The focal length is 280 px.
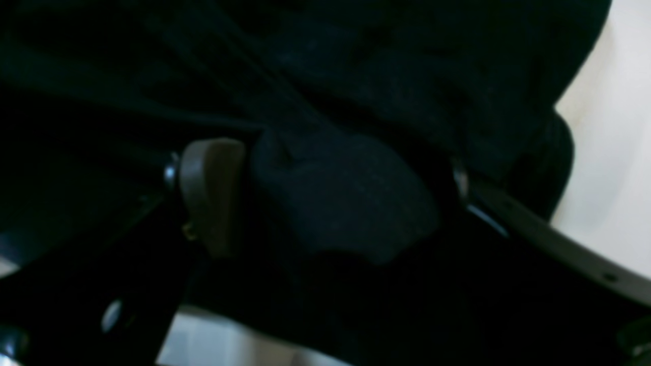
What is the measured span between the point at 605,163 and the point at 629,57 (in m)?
0.05

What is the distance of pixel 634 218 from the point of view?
13.0cm

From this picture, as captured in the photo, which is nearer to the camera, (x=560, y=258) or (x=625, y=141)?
(x=560, y=258)

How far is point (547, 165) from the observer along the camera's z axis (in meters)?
0.11

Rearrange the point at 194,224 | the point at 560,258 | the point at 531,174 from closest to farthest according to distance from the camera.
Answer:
the point at 560,258 < the point at 194,224 < the point at 531,174

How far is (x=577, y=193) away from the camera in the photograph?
127 mm

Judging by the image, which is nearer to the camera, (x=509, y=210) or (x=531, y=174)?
(x=509, y=210)

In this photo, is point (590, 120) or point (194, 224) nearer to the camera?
point (194, 224)

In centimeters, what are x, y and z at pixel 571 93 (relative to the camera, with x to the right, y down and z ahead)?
(10.5, -3.8, 11.8)

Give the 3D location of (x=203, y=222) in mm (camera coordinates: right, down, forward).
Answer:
(-35, 11, 78)

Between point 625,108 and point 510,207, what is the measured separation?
0.12 m

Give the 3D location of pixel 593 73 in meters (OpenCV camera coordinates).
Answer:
(0.119, -0.049, 0.123)

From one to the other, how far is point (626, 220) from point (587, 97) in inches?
2.45

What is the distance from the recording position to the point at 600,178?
12.8cm

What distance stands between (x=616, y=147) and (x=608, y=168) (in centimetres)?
1.1

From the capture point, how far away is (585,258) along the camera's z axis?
5.5cm

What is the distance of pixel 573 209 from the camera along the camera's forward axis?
127 millimetres

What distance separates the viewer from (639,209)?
0.428ft

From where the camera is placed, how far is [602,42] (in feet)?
0.41

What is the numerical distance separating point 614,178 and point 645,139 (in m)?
0.03

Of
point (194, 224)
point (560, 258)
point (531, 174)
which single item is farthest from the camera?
point (531, 174)

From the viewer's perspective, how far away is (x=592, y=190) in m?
0.13
